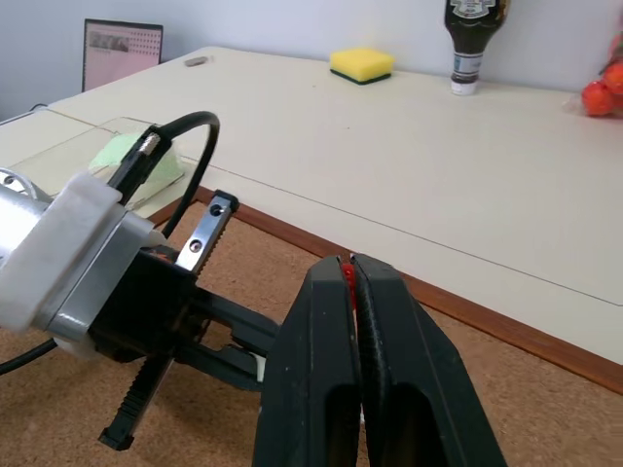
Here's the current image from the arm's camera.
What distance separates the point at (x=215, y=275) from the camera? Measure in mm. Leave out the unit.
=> 286
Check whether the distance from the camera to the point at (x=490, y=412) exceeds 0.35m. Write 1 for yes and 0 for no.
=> 0
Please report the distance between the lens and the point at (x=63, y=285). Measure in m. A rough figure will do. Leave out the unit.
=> 0.11
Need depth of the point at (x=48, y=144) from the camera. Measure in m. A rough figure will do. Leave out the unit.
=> 0.57
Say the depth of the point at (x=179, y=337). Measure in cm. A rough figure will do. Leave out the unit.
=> 16
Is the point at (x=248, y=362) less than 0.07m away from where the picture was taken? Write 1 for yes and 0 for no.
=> 0
